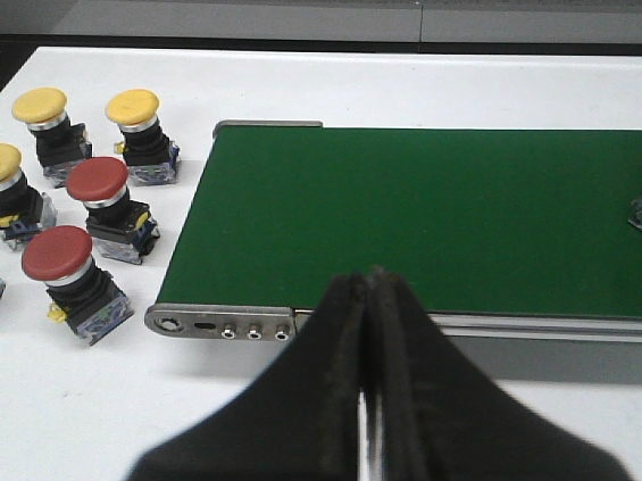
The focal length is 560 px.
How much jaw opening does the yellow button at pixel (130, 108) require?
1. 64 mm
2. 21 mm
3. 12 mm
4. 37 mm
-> 4
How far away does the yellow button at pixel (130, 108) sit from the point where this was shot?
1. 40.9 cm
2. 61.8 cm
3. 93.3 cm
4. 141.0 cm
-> 1
